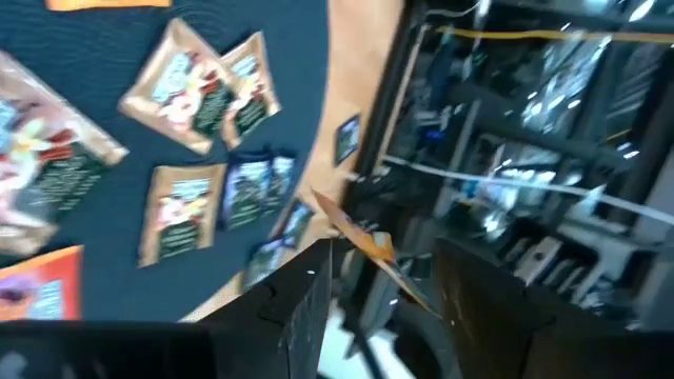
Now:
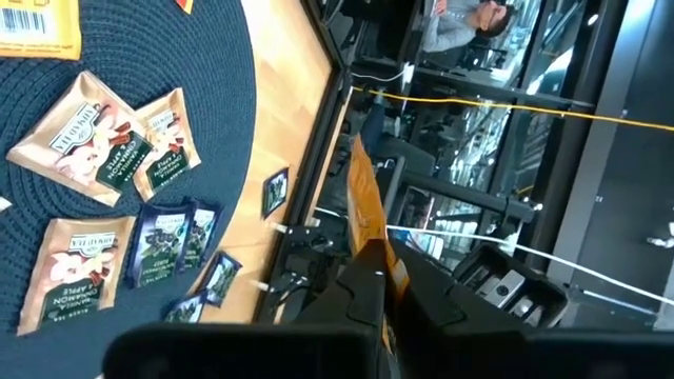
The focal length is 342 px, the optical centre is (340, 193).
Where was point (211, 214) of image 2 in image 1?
[288, 162]
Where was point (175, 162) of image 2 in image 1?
[256, 110]
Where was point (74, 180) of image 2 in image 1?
[172, 129]
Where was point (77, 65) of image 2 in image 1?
[169, 12]
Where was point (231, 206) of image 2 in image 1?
[306, 155]
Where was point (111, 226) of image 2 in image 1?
[205, 173]
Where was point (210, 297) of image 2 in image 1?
[287, 241]
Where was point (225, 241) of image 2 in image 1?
[301, 189]
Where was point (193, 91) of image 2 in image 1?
[271, 34]
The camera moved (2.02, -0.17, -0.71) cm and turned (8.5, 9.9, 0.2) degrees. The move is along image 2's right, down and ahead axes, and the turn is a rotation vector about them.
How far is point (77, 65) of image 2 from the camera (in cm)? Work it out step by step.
Match in image 1: (169, 12)
Lens distortion: small
Corrected for the turn = (169, 12) rotated by (-8.5, -9.9, -0.2) degrees = (102, 58)
Disparity in x = 102 − 77 = 25 px
Pixels from centre = 102 − 340 = -238 px
Depth = (focal length × move right − pixels from centre × move ahead) / disparity = (342 × 2.02 − (-238) × (-0.71)) / 25 = (690.84 − 168.98) / 25 = 521.86 / 25 = 20.9 cm
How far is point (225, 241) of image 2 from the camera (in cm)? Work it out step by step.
Match in image 1: (301, 189)
Lens distortion: small
Corrected for the turn = (301, 189) rotated by (-8.5, -9.9, -0.2) degrees = (239, 241)
Disparity in x = 239 − 225 = 14 px
Pixels from centre = 239 − 340 = -101 px
Depth = (focal length × move right − pixels from centre × move ahead) / disparity = (342 × 2.02 − (-101) × (-0.71)) / 14 = (690.84 − 71.71) / 14 = 619.13 / 14 = 44.2 cm
